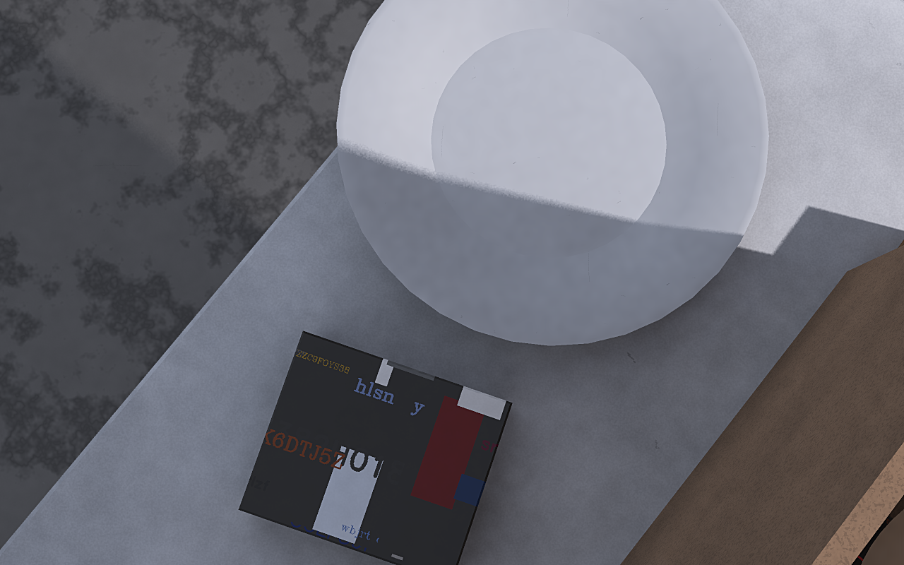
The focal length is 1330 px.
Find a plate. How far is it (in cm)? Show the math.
Location: (553, 157)
Endpoints: (341, 173), (765, 173)
Apparent size = 765 − 341 = 424 px
True size ≈ 16.5 cm
Depth = focal length × true size / apparent size = 1330 × 16.5 / 424 = 51.8 cm
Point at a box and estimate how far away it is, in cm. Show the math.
Location: (375, 455)
Endpoints: (270, 420), (481, 493)
Apparent size = √((481 − 270)² + (493 − 420)²) = 223 px
True size ≈ 8.3 cm
Depth = focal length × true size / apparent size = 1330 × 8.3 / 223 = 49.5 cm
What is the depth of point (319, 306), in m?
0.53
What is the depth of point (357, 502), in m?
0.49
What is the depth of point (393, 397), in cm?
49.8
